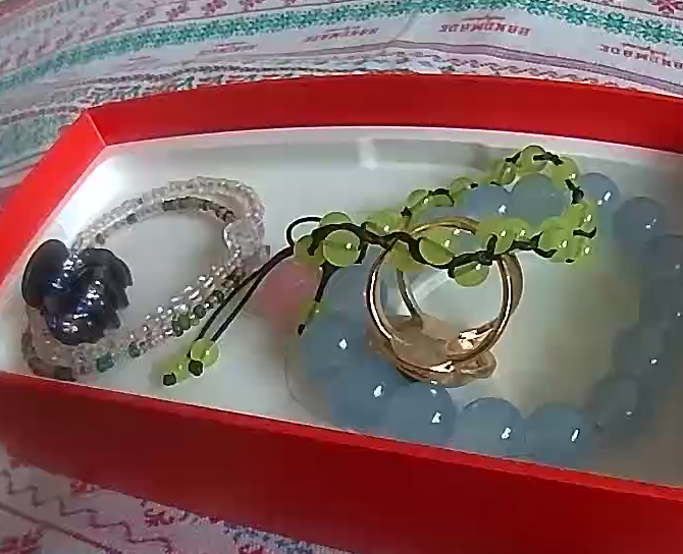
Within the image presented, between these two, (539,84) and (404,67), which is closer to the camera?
(539,84)

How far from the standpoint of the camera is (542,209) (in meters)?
0.12

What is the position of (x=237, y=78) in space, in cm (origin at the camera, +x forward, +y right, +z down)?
(26.4, -4.7, -8.8)

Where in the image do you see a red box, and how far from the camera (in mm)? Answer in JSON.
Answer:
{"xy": [343, 477], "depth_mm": 90}

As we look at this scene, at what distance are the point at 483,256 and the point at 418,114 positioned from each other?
0.06 meters

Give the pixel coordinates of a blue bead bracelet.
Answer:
[630, 344]

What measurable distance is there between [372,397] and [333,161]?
7.2 centimetres

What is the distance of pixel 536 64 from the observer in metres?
0.24

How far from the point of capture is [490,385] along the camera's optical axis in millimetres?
102

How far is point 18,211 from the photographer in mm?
163

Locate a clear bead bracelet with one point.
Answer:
(180,265)

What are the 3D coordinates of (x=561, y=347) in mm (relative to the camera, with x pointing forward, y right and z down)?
(103, 38, 11)

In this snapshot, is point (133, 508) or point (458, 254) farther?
point (133, 508)

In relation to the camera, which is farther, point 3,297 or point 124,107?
point 124,107

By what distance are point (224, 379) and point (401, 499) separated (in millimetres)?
48

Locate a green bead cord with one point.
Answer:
[445, 223]

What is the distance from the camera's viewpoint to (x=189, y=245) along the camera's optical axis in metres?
0.15

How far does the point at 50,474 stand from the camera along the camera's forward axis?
6.30 inches

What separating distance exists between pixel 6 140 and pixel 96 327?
23.3cm

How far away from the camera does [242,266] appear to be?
140 mm

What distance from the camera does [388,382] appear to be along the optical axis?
10.5cm
